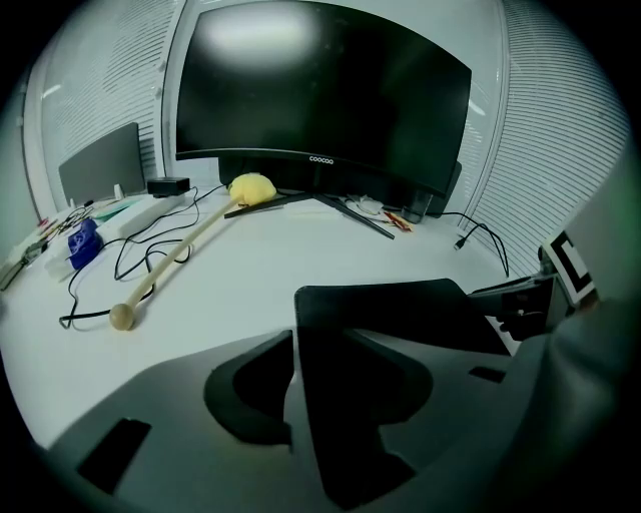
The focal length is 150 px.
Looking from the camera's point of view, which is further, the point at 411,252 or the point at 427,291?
the point at 411,252

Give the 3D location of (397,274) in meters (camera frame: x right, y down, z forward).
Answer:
(0.110, 0.023, 0.198)

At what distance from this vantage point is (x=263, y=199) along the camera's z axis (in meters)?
0.280

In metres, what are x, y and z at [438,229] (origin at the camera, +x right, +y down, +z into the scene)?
(0.392, -0.092, 0.416)

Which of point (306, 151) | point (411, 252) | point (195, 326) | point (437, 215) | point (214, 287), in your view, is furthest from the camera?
point (437, 215)

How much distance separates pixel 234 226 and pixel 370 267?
8.48 inches

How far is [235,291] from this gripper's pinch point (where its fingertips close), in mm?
95

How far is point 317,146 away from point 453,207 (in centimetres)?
68.5

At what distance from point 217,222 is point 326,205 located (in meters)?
0.226

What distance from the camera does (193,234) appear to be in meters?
0.154

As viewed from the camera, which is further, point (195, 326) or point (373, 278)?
point (373, 278)

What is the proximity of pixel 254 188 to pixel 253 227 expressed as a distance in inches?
3.55

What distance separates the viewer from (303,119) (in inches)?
7.88

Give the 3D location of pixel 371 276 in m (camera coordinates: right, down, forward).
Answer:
(0.067, 0.023, 0.186)

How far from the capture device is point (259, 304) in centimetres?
13.0

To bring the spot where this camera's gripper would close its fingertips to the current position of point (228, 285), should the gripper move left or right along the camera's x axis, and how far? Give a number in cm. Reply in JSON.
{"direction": "left", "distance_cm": 9.9}

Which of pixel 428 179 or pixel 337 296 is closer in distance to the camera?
pixel 337 296

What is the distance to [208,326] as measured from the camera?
102 millimetres

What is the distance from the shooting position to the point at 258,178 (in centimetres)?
26.5

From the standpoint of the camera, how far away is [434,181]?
0.264 m

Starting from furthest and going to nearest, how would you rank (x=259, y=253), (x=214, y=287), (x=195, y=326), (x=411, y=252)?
(x=411, y=252) → (x=259, y=253) → (x=214, y=287) → (x=195, y=326)

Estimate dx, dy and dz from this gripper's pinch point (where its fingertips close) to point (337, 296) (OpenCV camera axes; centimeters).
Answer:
(0.8, -1.9, 2.4)

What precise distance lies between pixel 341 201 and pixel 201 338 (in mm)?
383

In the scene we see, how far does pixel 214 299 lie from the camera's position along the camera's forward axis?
12.2cm

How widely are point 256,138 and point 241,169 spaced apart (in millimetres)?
150

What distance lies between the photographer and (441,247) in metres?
0.308
